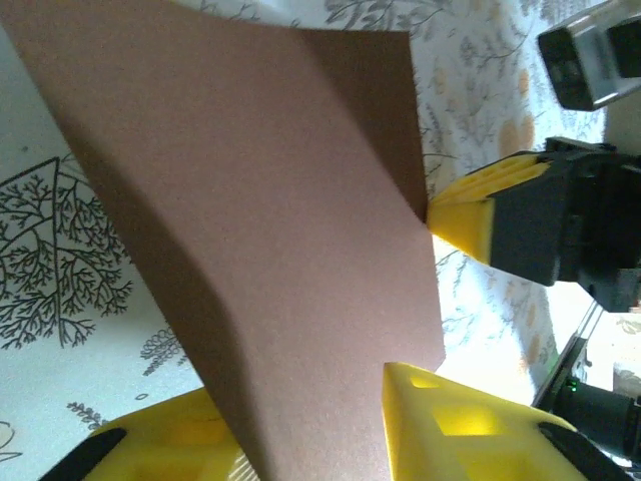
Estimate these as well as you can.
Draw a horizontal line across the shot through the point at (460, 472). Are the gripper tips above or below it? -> above
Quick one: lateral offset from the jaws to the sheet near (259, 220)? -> left 25 mm
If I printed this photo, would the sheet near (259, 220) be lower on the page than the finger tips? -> no
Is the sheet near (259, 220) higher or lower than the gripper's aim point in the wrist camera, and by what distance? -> up 18 mm
